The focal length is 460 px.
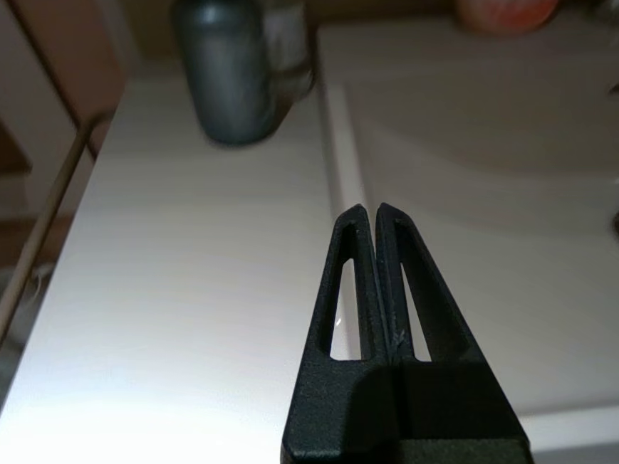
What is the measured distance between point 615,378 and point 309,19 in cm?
45.3

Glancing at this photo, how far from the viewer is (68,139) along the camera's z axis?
0.643m

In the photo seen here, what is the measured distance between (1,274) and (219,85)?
0.654 metres

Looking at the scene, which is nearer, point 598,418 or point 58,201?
point 598,418

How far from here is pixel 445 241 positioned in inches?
16.58

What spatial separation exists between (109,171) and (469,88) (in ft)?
1.174

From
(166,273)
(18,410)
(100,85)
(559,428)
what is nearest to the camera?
(559,428)

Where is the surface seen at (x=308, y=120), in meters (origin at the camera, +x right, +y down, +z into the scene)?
(0.000, -0.117, 0.488)

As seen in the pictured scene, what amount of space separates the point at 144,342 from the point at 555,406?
296 millimetres

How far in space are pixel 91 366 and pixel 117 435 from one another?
0.055 meters

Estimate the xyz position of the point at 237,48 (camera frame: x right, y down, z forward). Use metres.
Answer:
(-0.060, -0.154, 0.392)

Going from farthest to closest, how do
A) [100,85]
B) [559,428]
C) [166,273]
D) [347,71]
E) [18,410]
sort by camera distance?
[100,85] > [347,71] > [166,273] > [18,410] > [559,428]

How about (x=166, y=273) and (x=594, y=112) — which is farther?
(x=594, y=112)

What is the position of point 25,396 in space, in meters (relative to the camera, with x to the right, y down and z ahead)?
(-0.182, 0.106, 0.297)

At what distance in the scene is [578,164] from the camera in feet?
1.557

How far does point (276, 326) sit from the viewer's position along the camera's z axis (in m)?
0.320

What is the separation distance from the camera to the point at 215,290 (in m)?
0.345

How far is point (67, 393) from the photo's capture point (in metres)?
0.296

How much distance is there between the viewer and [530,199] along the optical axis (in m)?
0.465

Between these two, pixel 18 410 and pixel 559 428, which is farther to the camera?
pixel 18 410

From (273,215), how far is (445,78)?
0.702 feet

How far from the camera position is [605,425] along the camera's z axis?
8.24 inches

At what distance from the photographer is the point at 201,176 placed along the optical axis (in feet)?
1.431
